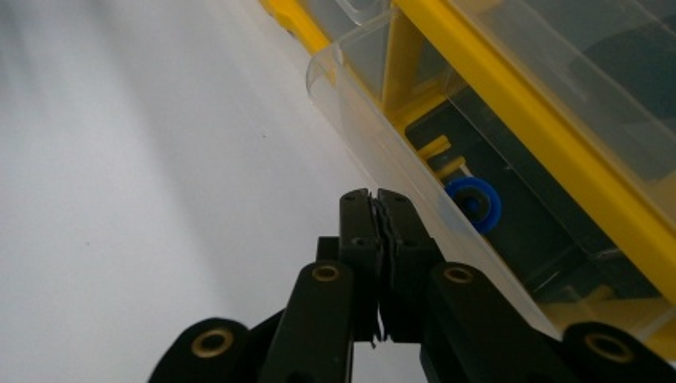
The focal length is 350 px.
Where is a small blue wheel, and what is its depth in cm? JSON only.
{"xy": [471, 192], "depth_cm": 18.0}
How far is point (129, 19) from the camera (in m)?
0.27
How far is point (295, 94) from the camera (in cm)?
23.6
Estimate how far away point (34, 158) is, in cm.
23.6
